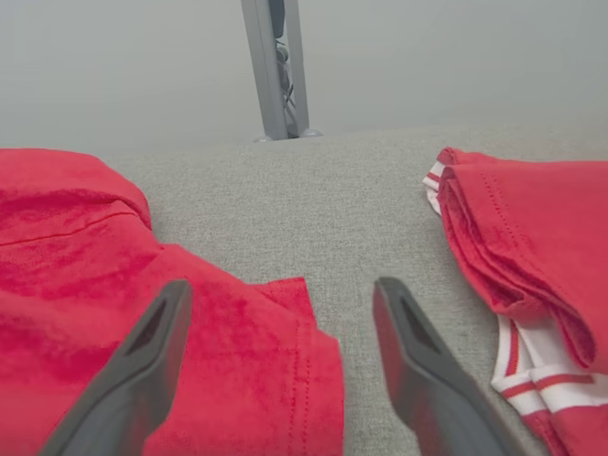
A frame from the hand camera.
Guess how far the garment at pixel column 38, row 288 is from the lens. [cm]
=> About 22.9 cm from the camera.
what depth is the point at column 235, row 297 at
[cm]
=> Maybe 19.5 cm.
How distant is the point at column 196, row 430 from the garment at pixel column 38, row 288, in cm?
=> approx 13.4 cm
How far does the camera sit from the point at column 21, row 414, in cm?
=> That's 17.0 cm.
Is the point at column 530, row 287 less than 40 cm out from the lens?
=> yes
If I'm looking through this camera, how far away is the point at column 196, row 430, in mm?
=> Approximately 153 mm.
